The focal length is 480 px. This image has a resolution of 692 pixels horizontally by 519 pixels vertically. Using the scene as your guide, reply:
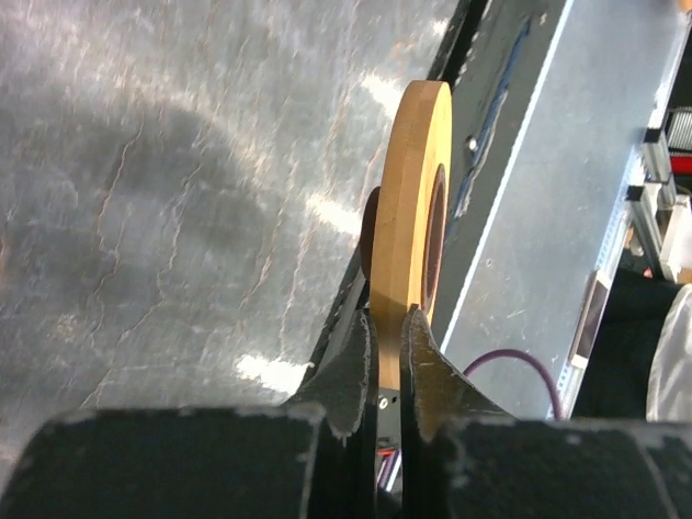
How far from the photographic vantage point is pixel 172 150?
0.241 metres

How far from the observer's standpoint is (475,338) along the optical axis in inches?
18.89

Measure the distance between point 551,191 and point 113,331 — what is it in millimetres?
485

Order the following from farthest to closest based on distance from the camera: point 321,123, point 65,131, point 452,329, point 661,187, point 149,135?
point 661,187 → point 452,329 → point 321,123 → point 149,135 → point 65,131

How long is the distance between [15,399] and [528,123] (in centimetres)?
46.4

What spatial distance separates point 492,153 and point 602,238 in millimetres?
387

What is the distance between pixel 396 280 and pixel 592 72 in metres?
0.587

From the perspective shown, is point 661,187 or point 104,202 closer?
point 104,202

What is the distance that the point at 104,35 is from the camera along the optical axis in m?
0.213

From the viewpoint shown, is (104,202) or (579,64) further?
(579,64)

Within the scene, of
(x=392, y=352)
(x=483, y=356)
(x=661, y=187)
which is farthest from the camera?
(x=661, y=187)

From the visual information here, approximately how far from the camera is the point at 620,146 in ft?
2.270

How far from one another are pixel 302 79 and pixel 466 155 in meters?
0.185

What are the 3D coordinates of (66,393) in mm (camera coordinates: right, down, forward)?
(-126, 61, 229)

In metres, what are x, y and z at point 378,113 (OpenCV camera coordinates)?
(0.024, -0.102, 0.331)

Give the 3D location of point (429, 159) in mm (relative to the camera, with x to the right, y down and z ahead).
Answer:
(25, -30, 139)

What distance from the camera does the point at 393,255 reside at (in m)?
0.129

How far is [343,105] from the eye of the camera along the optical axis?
1.015 feet

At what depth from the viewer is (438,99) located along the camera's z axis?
0.462ft

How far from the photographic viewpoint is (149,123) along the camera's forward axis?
0.232 meters

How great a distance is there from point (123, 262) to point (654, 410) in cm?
101.6

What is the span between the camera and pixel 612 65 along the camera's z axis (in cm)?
61.4

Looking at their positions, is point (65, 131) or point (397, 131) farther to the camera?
point (65, 131)
